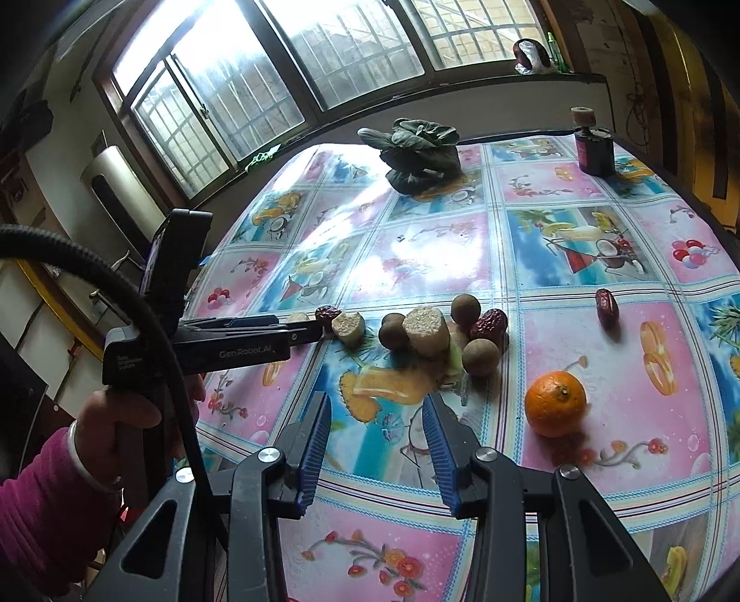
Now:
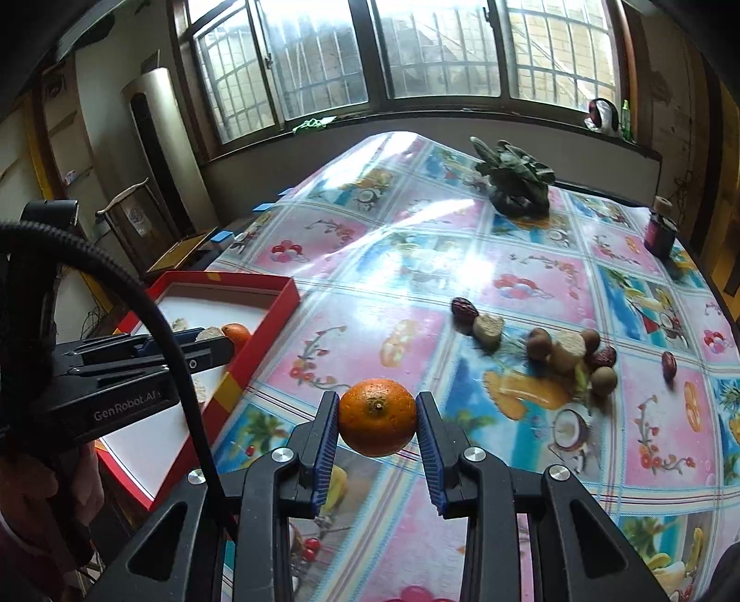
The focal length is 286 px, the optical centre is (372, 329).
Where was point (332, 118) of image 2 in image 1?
[277, 147]
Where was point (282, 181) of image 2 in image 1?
hidden
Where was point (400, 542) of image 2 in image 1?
hidden
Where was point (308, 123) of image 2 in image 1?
[256, 159]
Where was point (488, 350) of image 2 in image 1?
[350, 350]
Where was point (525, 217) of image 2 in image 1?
[430, 189]
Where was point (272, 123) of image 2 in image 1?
[227, 167]
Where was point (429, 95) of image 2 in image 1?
[360, 94]
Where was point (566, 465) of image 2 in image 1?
[423, 471]
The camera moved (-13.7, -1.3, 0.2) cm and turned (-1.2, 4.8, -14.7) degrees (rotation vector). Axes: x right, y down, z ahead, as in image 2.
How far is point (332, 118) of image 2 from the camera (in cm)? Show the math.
Match in image 1: (277, 147)
Lens distortion: too large to triangulate
Depth ~ 120.4 cm
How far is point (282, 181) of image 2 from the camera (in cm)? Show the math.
Match in image 1: hidden, so can't triangulate
Depth ~ 149.3 cm
